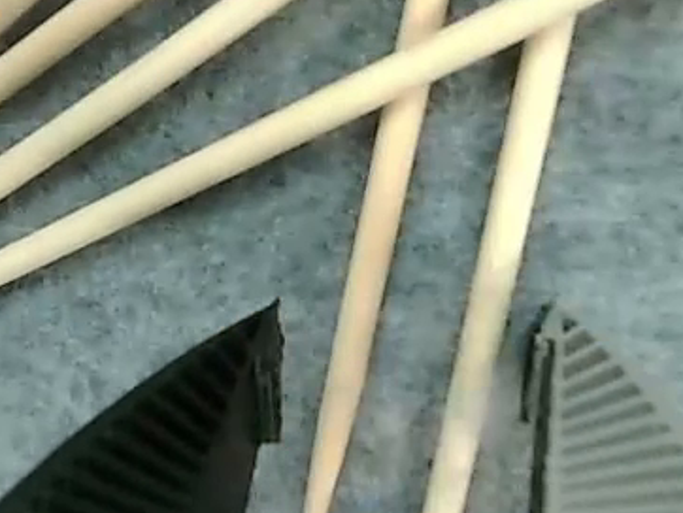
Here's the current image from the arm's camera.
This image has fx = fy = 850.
In this image, the depth of the loose chopsticks seen at x=334, y=104 is roughly 11.9 cm.
In this image, the depth of the surface at x=363, y=314 is roughly 13.9 cm.
In this image, the depth of the surface at x=608, y=410 is roughly 10.3 cm.
In this image, the depth of the surface at x=42, y=102 is roughly 14.2 cm.
In this image, the depth of the surface at x=172, y=410 is roughly 10.8 cm.
